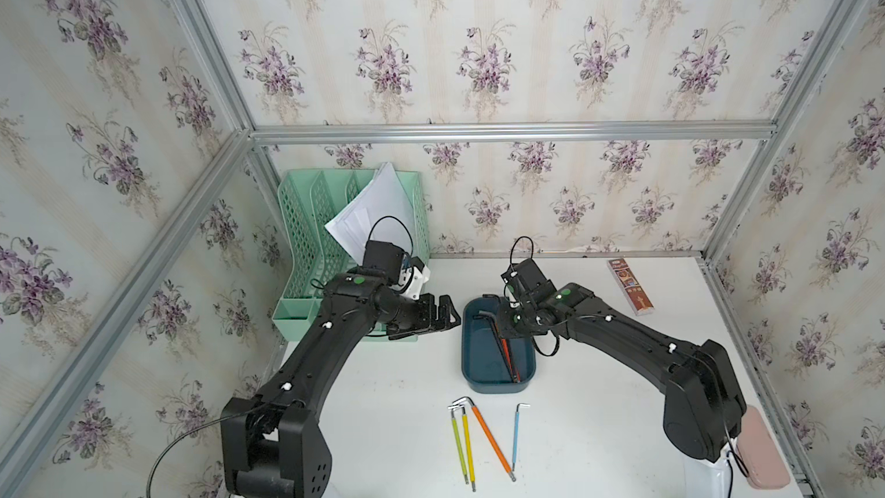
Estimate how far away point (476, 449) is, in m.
0.878
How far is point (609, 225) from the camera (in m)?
1.218
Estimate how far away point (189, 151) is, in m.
0.808
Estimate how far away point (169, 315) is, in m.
0.755
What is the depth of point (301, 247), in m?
1.120
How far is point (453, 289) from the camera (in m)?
1.283
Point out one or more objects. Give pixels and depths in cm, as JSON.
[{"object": "yellow handled hex key", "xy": [467, 437], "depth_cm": 88.7}, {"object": "orange handled hex key", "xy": [477, 413], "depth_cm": 92.1}, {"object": "blue handled hex key", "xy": [516, 414], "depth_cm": 92.2}, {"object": "green handled hex key", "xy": [451, 410], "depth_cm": 92.6}]
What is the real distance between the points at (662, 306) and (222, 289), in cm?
103.7
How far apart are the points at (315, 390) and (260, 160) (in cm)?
74.9
